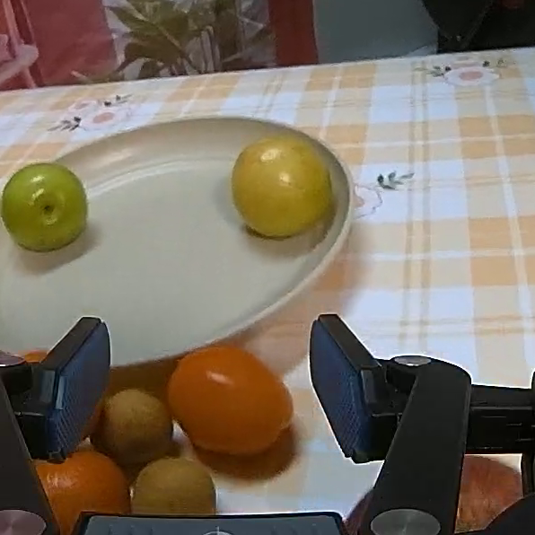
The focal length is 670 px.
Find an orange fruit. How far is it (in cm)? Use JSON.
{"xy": [230, 399], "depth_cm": 20.8}
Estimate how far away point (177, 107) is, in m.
0.49
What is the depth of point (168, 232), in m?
0.34
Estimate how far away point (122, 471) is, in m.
0.21
